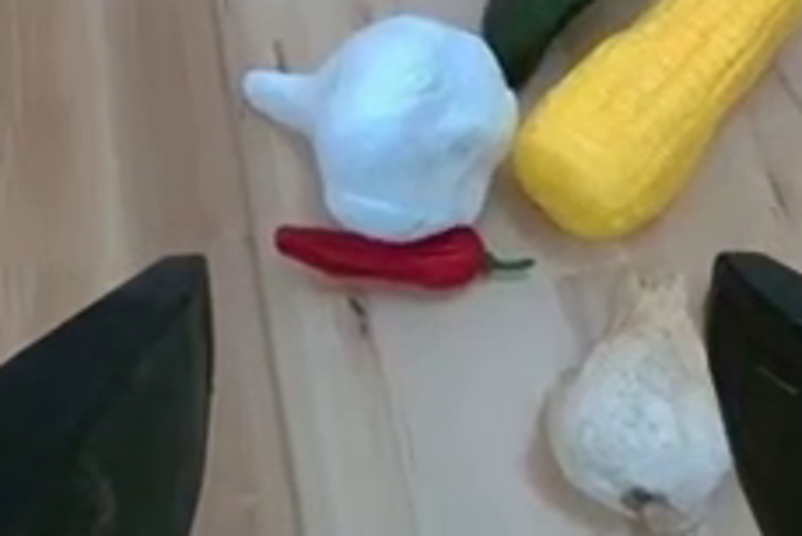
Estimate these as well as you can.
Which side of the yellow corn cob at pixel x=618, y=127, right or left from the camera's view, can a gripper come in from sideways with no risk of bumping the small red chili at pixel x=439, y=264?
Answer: right
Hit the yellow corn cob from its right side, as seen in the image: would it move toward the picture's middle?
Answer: yes
